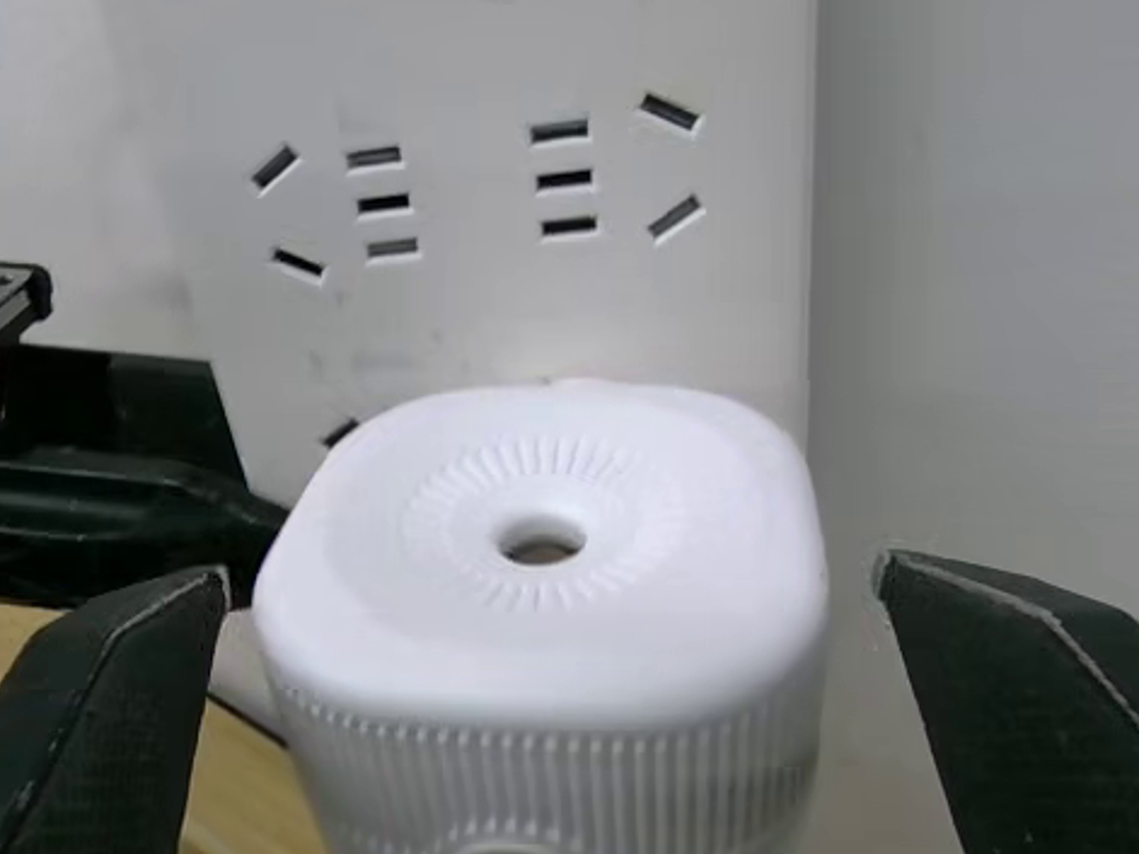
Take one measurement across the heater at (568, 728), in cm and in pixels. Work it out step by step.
Actual size ≈ 5.2 cm
Opposite edges: (281, 728), (818, 728)
Size in pixels = 818 - 281 = 537 px
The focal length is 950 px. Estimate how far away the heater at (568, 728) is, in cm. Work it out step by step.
Distance = focal length × actual size / size in pixels = 950 × 5.2 / 537 = 9.2 cm
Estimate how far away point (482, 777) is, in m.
0.08
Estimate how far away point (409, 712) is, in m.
0.08
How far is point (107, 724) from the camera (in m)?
0.07
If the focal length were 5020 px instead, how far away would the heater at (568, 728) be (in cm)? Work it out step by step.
Distance = focal length × actual size / size in pixels = 5020 × 5.2 / 537 = 48.6 cm
